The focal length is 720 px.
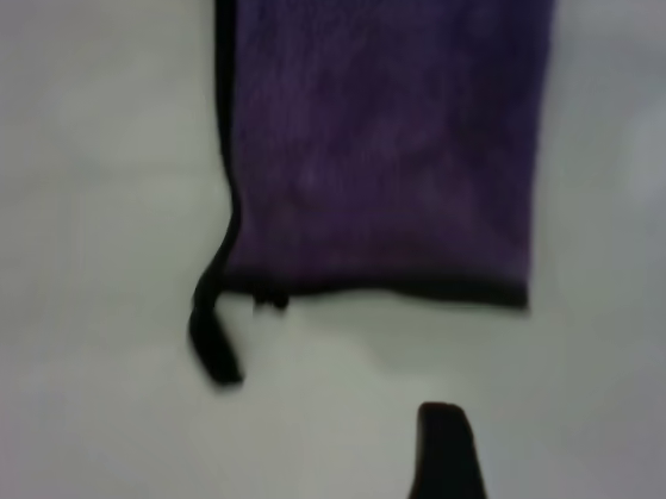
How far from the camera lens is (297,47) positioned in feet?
0.814

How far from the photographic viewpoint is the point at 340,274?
10.02 inches

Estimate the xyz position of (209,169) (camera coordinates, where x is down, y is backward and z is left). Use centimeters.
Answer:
(-2.9, -26.2, 4.5)

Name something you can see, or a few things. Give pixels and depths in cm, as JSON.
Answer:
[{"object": "rag", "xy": [383, 130], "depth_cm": 24.8}]

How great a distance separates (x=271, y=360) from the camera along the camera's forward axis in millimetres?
268

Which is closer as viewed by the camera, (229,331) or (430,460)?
(430,460)

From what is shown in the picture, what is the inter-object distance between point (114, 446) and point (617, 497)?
0.615ft

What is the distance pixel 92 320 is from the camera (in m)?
0.268

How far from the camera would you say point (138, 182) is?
0.864ft

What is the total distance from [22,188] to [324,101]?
11.5 cm

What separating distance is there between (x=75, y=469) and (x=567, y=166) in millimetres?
213

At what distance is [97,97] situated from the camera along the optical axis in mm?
261

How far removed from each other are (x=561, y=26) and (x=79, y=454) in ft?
0.769

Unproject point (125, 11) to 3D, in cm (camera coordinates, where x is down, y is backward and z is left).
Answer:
(-8.5, -25.9, 7.3)

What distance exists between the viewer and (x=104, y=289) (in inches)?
10.51

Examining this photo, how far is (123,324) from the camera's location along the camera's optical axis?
268 mm

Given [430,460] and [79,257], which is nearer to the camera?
[430,460]
